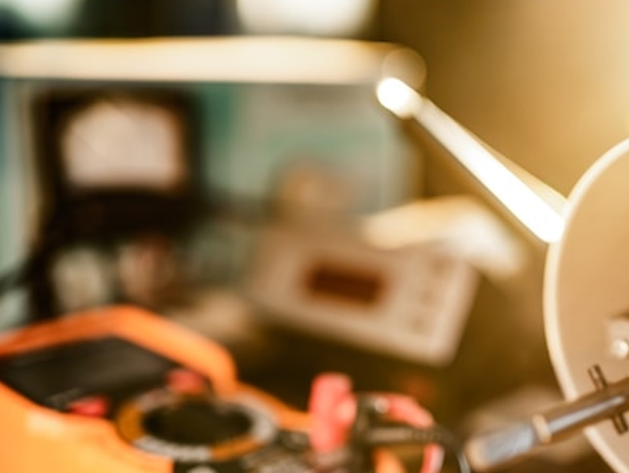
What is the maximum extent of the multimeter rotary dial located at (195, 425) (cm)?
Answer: 4.6
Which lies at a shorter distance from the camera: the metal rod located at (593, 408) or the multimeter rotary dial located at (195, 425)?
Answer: metal rod
